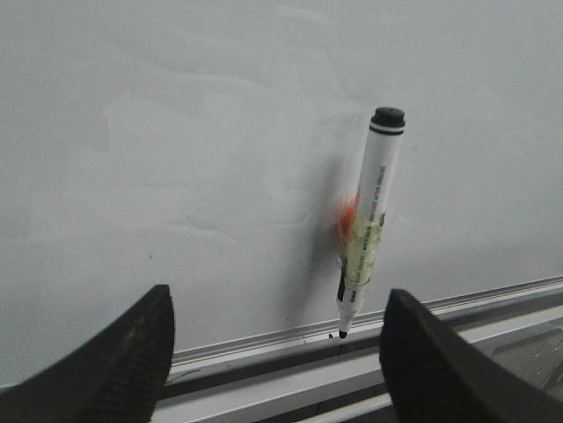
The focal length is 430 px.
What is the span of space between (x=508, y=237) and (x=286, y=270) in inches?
7.66

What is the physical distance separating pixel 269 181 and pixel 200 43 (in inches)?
2.66

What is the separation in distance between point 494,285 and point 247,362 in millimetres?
229

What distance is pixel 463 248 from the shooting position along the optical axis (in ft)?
0.991

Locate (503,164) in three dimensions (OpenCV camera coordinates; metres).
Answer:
(0.139, -0.018, 0.274)

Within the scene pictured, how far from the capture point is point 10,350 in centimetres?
16.6

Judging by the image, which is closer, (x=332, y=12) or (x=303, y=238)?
(x=332, y=12)

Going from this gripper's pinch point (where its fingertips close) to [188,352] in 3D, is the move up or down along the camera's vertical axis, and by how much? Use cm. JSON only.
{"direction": "down", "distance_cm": 4.6}

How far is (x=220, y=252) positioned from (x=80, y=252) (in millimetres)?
59

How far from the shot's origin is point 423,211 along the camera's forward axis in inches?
10.20

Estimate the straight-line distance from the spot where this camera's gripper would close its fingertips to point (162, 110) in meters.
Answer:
0.084

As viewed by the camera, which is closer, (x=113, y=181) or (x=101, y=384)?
(x=101, y=384)

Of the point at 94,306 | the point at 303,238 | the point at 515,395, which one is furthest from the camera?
the point at 303,238

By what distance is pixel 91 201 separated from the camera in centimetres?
15.7

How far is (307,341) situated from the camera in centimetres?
26.1

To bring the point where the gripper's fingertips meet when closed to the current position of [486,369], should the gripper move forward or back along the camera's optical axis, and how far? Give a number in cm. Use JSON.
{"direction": "back", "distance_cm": 3.9}

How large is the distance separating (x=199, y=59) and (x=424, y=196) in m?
0.158

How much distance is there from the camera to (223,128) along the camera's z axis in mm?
169

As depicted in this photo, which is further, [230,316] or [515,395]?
[230,316]

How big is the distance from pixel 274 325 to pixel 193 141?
0.126m

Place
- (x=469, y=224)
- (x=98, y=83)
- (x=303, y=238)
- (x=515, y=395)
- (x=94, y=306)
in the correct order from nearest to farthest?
1. (x=515, y=395)
2. (x=98, y=83)
3. (x=94, y=306)
4. (x=303, y=238)
5. (x=469, y=224)

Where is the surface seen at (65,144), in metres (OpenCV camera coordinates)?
(-0.071, -0.016, 0.144)

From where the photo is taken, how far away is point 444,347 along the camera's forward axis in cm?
8.4

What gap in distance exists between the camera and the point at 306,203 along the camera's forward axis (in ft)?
0.691

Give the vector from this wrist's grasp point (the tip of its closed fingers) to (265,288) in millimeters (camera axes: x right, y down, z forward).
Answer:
(-8, 16, 109)

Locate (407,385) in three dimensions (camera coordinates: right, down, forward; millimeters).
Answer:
(28, 43, 97)

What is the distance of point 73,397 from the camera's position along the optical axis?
2.59 inches
